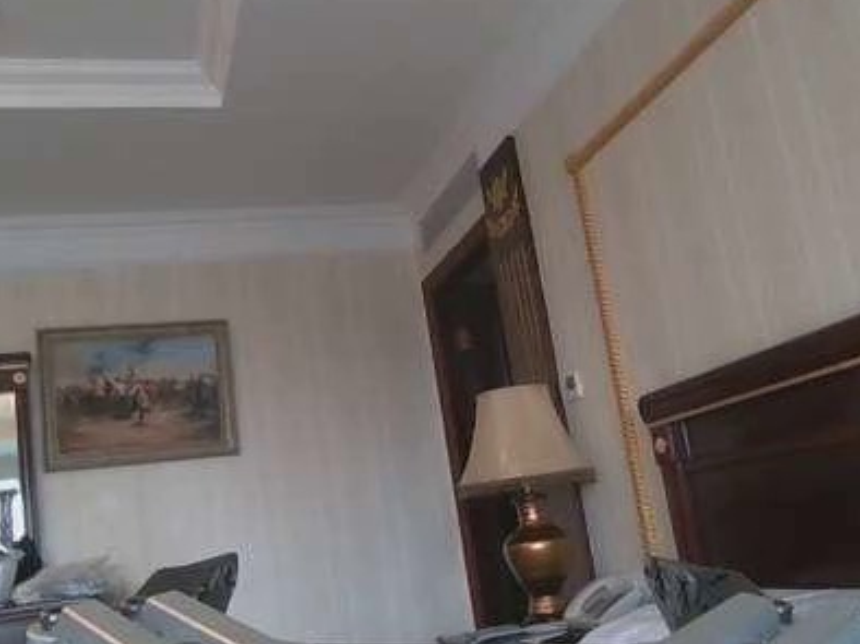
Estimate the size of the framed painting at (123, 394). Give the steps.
Real span: about 79.7 cm
Opposite edges: (43, 400), (232, 387)
Apparent span = sqrt((232 - 43)^2 + (400 - 387)^2) = 189 px
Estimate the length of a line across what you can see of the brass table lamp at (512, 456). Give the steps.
Real span: about 59.1 cm
Opposite edges: (481, 396), (569, 564)
Apparent span = sqrt((569 - 481)^2 + (564 - 396)^2) = 190 px
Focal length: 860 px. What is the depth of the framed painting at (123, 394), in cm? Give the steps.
Distance from the camera = focal length * real span / apparent span = 860 * 79.7 / 189 = 362.7 cm
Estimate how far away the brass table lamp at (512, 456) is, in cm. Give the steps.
Distance from the camera = focal length * real span / apparent span = 860 * 59.1 / 190 = 267.5 cm
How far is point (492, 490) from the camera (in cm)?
267.2
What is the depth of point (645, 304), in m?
2.407
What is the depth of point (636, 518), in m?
2.541
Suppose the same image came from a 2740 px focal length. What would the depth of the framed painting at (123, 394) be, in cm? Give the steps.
Distance from the camera = focal length * real span / apparent span = 2740 * 79.7 / 189 = 1155.4 cm
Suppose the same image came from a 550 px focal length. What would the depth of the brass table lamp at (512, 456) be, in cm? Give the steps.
Distance from the camera = focal length * real span / apparent span = 550 * 59.1 / 190 = 171.1 cm
